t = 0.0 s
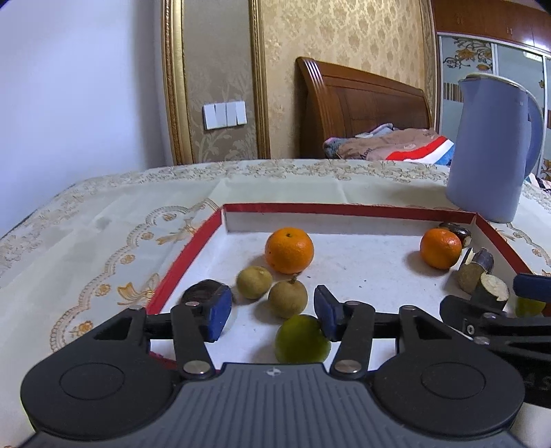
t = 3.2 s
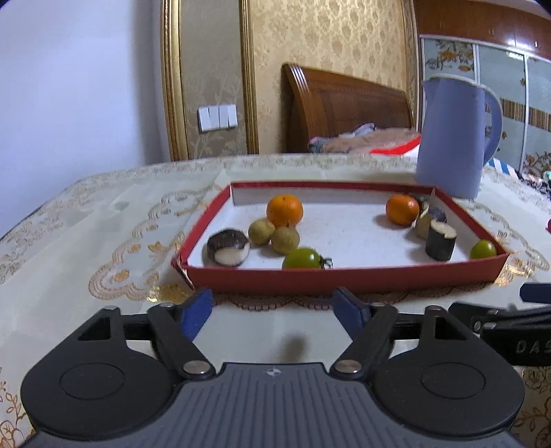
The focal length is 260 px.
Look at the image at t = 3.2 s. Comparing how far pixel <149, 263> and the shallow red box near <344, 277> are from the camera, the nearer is the shallow red box near <344, 277>.
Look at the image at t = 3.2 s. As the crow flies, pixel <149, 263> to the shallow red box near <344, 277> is 19.8cm.
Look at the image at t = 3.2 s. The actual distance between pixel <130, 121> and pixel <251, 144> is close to 52.6cm.
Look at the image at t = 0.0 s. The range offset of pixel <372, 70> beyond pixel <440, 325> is 133.0cm.
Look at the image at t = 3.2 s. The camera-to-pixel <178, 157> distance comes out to 86.7cm.
